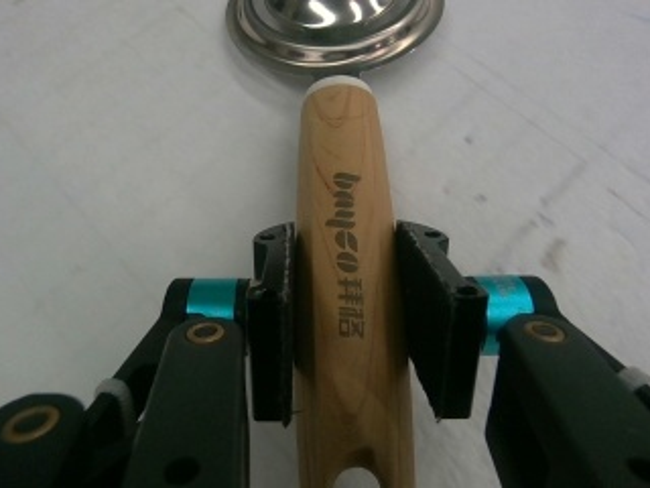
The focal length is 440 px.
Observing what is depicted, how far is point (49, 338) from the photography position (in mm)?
114

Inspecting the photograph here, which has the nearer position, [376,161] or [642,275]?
[376,161]

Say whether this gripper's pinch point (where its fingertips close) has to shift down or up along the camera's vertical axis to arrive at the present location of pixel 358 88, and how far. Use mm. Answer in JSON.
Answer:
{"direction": "up", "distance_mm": 43}

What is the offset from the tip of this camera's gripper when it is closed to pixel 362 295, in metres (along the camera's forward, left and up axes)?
(-0.032, -0.004, -0.003)

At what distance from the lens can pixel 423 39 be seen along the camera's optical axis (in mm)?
147

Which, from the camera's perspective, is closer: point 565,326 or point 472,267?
point 565,326

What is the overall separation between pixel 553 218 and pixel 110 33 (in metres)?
0.158

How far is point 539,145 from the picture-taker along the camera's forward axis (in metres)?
0.139

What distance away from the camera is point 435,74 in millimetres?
147

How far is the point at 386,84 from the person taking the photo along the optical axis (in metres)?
0.146

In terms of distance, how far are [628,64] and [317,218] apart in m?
0.131

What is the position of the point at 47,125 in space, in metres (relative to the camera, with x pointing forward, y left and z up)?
(0.137, 0.090, 0.039)

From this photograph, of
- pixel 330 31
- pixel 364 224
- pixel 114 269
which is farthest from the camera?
pixel 330 31

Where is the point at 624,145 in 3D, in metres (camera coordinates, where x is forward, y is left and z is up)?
(0.140, -0.092, 0.030)

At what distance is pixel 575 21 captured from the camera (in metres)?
0.157

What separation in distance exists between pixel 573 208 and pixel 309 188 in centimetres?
8.5

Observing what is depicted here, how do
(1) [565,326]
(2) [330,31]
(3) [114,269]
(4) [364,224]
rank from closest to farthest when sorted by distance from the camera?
(1) [565,326] < (4) [364,224] < (3) [114,269] < (2) [330,31]

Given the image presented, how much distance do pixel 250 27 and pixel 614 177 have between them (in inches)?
4.84

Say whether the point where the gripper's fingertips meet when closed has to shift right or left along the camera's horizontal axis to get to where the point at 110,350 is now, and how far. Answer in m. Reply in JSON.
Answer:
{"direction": "left", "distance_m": 0.059}

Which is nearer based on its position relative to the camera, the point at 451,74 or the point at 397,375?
the point at 397,375

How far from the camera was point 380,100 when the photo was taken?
0.470 feet

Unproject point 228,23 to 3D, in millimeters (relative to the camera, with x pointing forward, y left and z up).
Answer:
(151, 34, 77)

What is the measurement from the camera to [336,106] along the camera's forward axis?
10.0cm

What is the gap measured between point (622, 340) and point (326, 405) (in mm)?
89

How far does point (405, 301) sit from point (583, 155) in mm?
90

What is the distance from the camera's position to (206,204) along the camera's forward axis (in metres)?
0.129

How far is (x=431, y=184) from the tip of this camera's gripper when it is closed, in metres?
0.043
